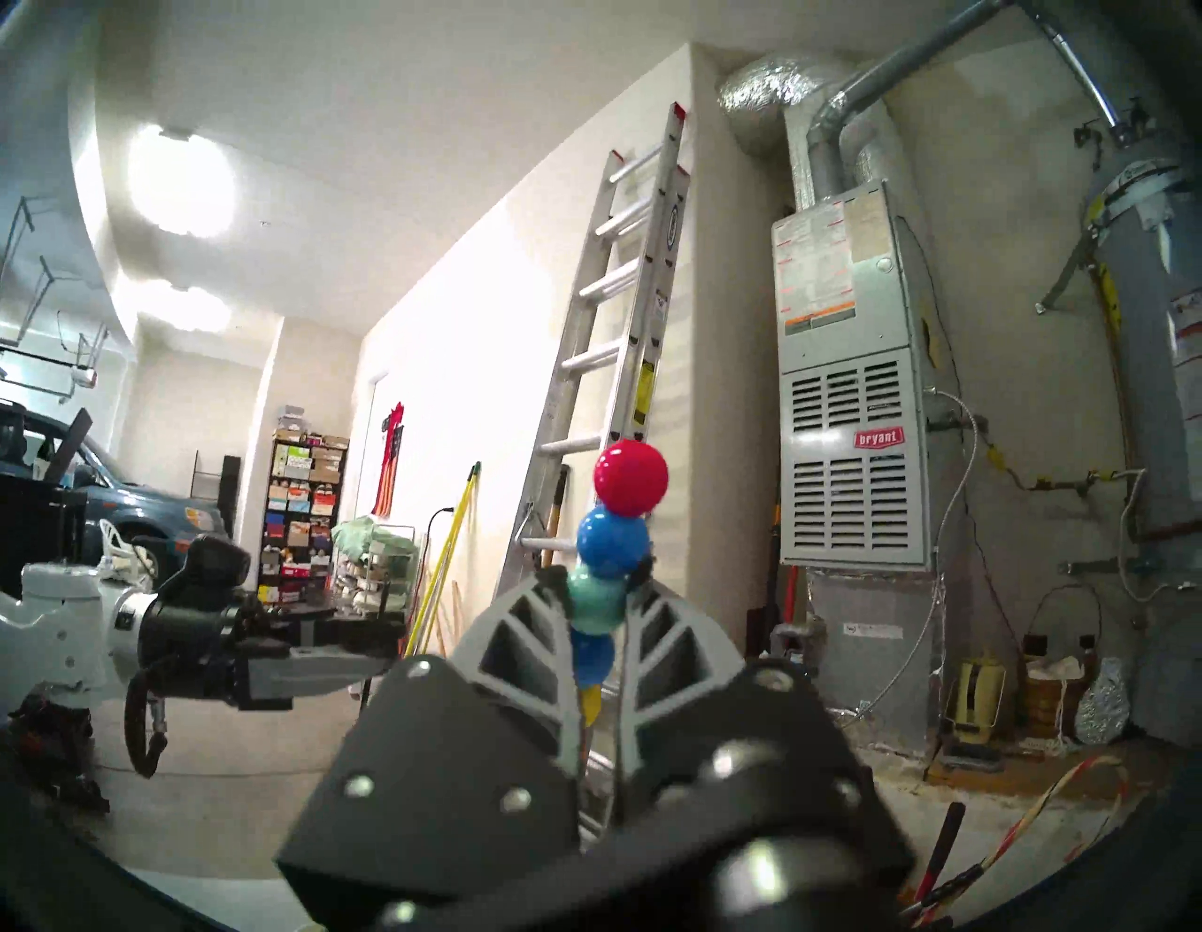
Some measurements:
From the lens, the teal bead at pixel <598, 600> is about 10 cm away.
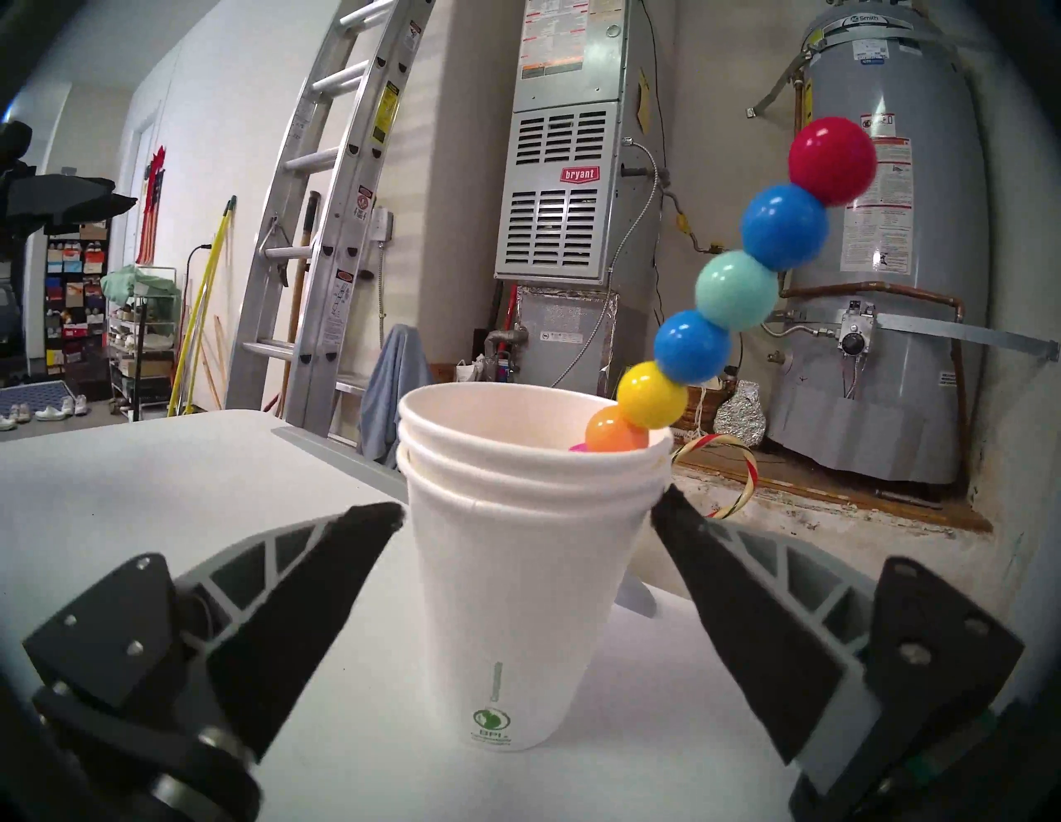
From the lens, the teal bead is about 8 cm away.
